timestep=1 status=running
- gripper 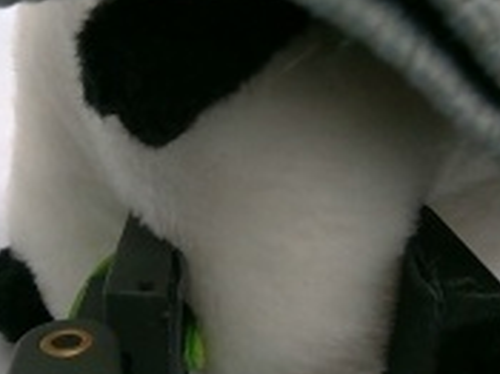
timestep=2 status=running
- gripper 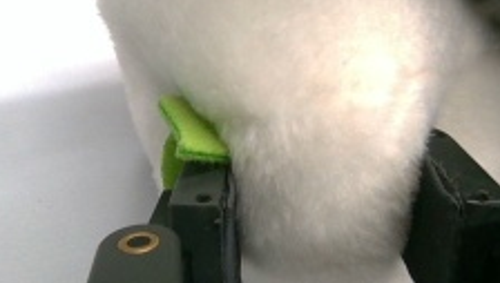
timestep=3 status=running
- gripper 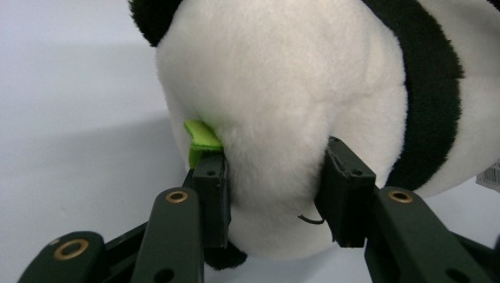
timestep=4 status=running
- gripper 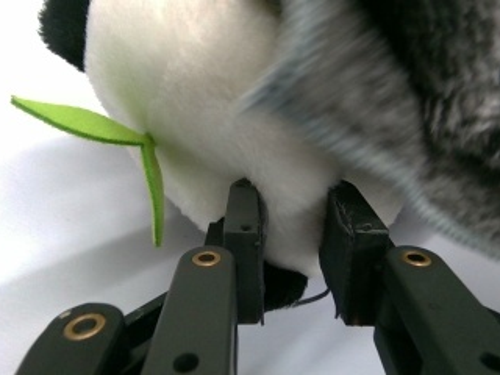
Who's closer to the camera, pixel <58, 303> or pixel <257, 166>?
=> pixel <257, 166>
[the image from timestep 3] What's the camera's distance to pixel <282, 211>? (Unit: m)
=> 0.092 metres
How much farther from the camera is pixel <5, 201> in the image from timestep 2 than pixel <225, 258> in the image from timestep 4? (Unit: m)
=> 0.065 metres
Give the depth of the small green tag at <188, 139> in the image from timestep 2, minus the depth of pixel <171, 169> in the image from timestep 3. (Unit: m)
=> -0.068 metres
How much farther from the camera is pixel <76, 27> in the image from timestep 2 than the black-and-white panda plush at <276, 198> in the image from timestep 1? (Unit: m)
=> 0.083 metres
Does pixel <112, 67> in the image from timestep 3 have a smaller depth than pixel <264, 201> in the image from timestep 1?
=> no
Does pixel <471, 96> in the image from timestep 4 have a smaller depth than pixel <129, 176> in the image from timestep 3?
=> yes
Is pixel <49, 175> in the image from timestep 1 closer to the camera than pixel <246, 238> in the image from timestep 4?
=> no
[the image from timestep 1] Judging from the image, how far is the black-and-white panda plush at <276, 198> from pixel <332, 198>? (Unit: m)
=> 0.009 metres
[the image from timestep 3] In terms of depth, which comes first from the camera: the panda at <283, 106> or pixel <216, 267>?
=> the panda at <283, 106>
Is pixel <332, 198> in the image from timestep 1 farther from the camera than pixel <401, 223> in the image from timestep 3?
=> yes
